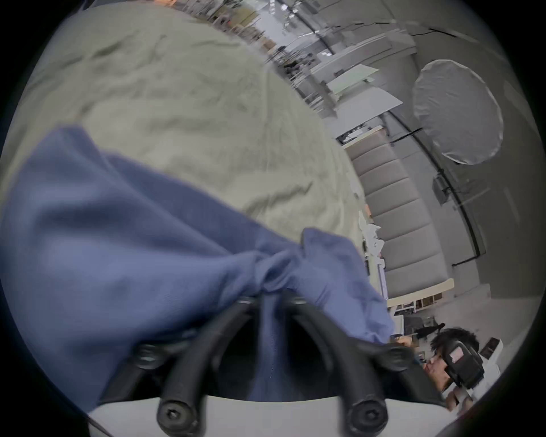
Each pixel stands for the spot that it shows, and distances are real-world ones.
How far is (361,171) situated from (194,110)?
1.116m

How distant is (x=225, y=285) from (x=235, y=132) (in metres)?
0.166

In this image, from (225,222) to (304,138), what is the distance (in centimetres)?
36.7

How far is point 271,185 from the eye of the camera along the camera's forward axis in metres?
0.188

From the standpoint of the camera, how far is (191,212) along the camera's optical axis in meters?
0.102

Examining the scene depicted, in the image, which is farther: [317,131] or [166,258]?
[317,131]

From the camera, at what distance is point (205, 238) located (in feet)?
0.341

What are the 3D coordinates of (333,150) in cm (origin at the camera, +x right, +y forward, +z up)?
(28.0, 67.6, 31.6)

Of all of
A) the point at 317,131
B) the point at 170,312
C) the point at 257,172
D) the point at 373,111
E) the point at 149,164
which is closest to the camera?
the point at 170,312

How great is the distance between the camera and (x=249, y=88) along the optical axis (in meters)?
0.260

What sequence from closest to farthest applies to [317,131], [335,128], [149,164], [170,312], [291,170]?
1. [170,312]
2. [149,164]
3. [291,170]
4. [317,131]
5. [335,128]

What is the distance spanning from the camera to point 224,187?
13.4 cm

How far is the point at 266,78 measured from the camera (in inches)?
16.11

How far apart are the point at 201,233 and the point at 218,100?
0.593 feet

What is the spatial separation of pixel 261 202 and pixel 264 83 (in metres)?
0.425

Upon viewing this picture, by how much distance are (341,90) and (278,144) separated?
396.4cm

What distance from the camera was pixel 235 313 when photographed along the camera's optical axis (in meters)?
0.074

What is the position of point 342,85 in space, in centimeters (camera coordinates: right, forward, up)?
(159.9, 268.3, 308.9)

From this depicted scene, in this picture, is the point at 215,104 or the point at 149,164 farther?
the point at 215,104

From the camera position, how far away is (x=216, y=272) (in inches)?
3.57

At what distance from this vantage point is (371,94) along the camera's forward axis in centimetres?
223.4

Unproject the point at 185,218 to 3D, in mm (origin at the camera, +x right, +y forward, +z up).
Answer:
(-59, 98, 1)

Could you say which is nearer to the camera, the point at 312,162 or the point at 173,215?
the point at 173,215
